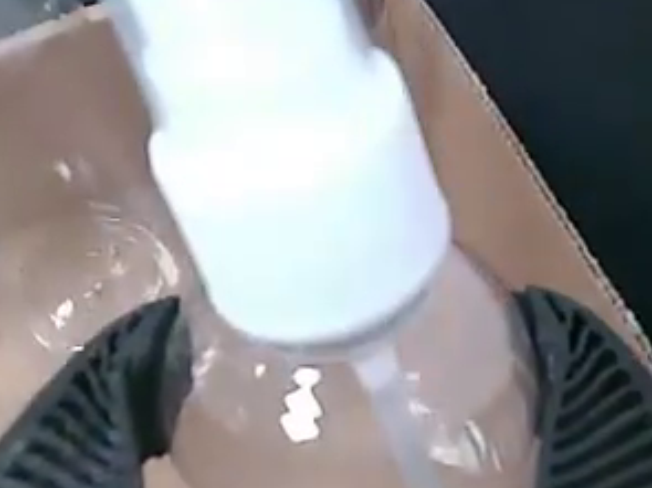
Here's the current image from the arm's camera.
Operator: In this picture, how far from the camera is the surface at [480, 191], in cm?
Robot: 19.2
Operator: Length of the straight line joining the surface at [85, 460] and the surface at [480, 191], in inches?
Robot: 4.3
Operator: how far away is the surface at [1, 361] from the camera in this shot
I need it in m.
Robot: 0.217
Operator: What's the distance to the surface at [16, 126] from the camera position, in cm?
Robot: 21.3
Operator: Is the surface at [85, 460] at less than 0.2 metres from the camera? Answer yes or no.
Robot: Yes.
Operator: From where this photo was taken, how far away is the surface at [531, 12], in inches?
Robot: 10.1
